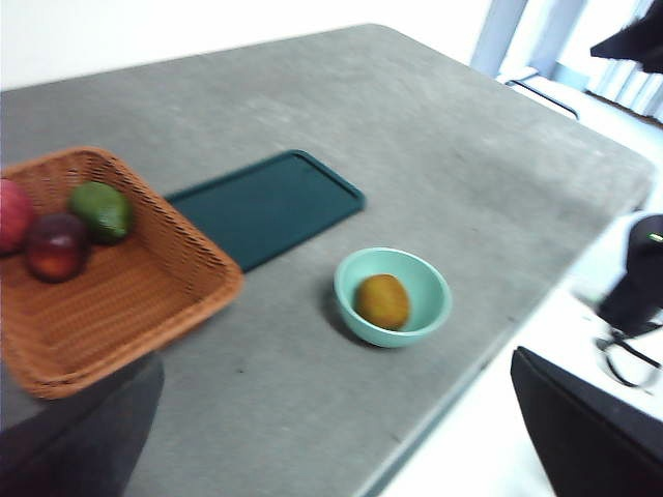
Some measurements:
Q1. Which half of the frame is the worse place to drop a tool that must not touch the part of the brown wicker basket at column 146, row 289, left or right?
A1. left

Q2. Between saying the brown wicker basket at column 146, row 289 is on the photo's right and saying it is on the photo's left, which is the mistake, the second or the first?
A2. the first

